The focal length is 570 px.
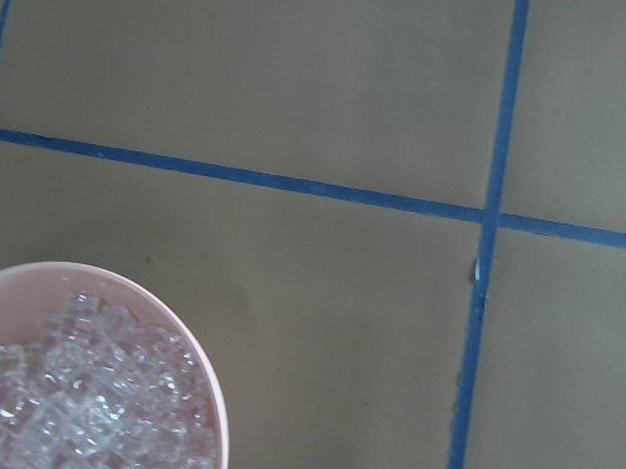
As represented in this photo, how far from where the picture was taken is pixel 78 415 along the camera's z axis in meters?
0.348

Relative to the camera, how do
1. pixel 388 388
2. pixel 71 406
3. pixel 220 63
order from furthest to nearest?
pixel 220 63 → pixel 388 388 → pixel 71 406

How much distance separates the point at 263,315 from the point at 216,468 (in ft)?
0.396

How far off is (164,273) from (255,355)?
8.9 cm

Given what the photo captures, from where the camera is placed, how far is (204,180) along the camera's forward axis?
1.391 ft

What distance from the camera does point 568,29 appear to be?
0.421m

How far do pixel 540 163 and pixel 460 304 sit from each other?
11.5 cm

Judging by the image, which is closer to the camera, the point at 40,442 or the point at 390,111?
the point at 40,442

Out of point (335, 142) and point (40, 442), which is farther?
point (335, 142)

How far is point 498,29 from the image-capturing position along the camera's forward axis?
42.6 cm

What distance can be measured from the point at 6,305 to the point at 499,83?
0.365 metres

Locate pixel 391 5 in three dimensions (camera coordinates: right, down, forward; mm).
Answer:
(60, -174, 437)

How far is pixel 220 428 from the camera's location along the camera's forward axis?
0.304 m

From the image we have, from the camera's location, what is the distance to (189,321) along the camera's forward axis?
1.333 ft

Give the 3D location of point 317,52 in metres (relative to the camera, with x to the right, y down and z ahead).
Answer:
(0.003, -0.138, 0.435)

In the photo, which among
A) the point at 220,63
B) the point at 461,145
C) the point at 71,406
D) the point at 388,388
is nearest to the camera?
the point at 71,406

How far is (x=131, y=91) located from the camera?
0.443 meters

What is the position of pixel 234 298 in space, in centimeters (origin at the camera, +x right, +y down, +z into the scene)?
(-5.6, 4.5, 40.6)

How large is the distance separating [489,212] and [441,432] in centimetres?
15.2

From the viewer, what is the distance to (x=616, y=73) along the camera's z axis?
0.412 meters

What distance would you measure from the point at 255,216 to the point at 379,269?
0.097 metres

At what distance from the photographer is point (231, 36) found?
444 millimetres

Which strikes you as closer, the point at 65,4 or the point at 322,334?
the point at 322,334
